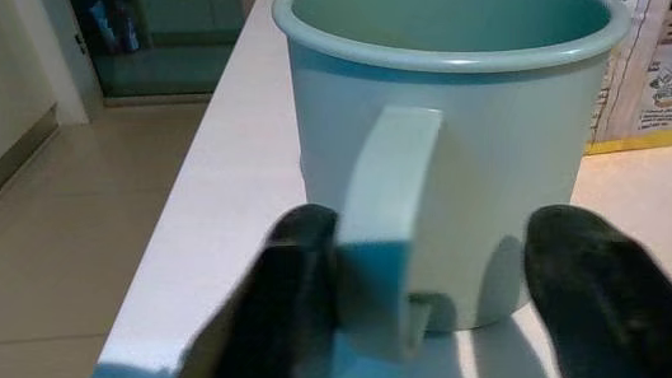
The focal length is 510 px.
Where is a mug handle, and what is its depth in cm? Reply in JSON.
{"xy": [385, 318], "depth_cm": 8.9}
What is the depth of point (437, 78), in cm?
9.7
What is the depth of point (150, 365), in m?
0.129
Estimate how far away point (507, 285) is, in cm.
13.0
